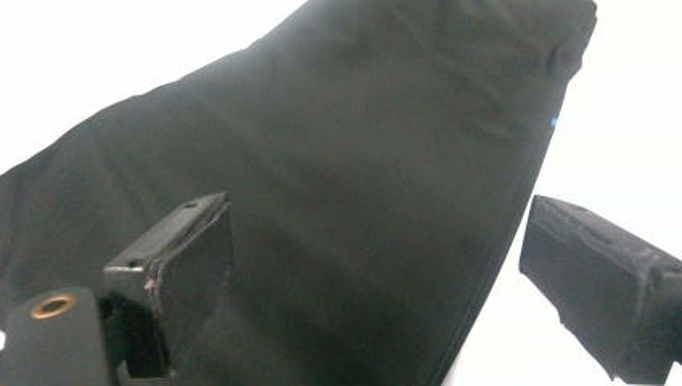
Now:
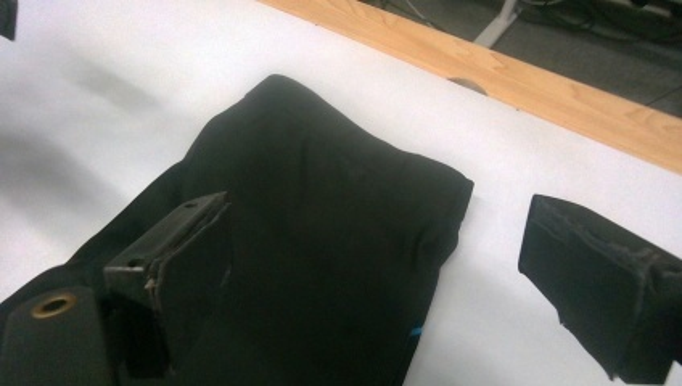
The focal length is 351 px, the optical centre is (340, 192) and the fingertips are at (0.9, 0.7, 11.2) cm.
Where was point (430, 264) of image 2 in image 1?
[562, 75]
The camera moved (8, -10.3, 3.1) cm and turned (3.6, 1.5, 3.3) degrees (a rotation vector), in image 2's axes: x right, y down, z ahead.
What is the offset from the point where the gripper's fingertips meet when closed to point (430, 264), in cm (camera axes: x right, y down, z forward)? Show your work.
Same point in image 1: (562, 75)
Lens distortion: small
Without the rotation = (562, 75) rotated by (-3.6, -1.5, -3.3) degrees = (539, 89)
Shift in y = 89 - 264 = -175 px
Pixels from centre = 89 - 192 = -103 px
Depth = (focal length * move down - pixels from centre * move ahead) / shift = (351 * (-10.3) - (-103) * 3.1) / (-175) = (-3615.3 - (-319.3)) / (-175) = -3296 / (-175) = 18.8 cm
Right of the camera = (x - centre x) * depth / focal length = (430 - 340) * 18.8 / 351 = 4.8 cm
Down from the camera = (y - centre y) * depth / focal length = (264 - 192) * 18.8 / 351 = 3.9 cm
From the fingertips = (right, down, depth) - fingertips = (4.8, 3.9, 18.8) - (0.9, 0.7, 11.2) = (3.9, 3.2, 7.6) cm
Between the fingers? no
